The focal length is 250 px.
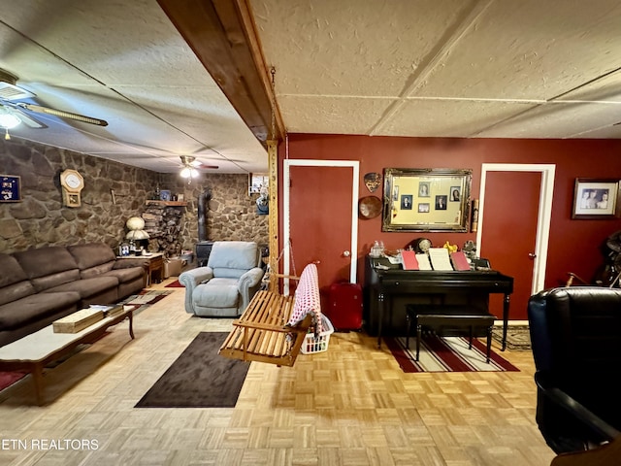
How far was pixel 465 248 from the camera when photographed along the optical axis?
9.70 feet

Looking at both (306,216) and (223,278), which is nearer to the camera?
(306,216)

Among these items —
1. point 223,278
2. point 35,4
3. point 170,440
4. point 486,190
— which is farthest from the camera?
point 223,278

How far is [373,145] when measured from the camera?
3023 millimetres

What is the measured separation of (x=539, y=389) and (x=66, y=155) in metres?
5.84

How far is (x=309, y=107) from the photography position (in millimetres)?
2197

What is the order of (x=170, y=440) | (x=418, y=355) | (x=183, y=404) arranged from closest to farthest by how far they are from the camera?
(x=170, y=440), (x=183, y=404), (x=418, y=355)

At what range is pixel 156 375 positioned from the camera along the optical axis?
2.22 m

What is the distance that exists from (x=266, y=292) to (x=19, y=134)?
3.63m

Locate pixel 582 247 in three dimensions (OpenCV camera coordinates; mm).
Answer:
(3371, 174, 3107)

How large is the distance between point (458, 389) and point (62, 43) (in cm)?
352

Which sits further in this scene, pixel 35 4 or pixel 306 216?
pixel 306 216

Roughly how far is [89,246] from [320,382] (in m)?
4.25

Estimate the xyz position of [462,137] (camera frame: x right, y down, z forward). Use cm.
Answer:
(181, -114, 299)

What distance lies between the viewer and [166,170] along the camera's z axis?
5879 millimetres

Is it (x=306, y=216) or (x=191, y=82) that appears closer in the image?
(x=191, y=82)

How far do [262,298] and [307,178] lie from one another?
149 centimetres

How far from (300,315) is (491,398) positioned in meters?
1.70

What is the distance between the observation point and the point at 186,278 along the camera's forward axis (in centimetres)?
345

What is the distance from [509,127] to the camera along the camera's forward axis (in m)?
2.63

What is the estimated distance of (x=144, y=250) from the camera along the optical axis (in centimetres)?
495

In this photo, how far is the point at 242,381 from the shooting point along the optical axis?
2.17m

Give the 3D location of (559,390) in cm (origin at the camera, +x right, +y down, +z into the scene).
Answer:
(115, 73, 116)
